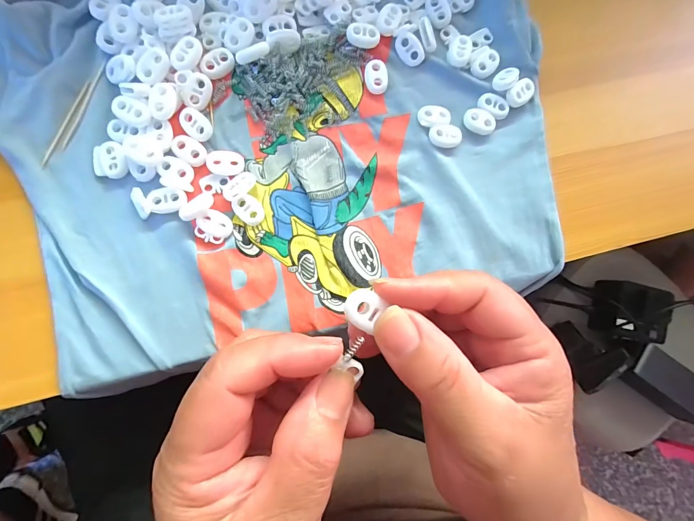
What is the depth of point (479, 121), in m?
0.240
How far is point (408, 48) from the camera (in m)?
0.237
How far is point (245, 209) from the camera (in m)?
0.218
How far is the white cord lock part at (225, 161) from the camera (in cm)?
22.1
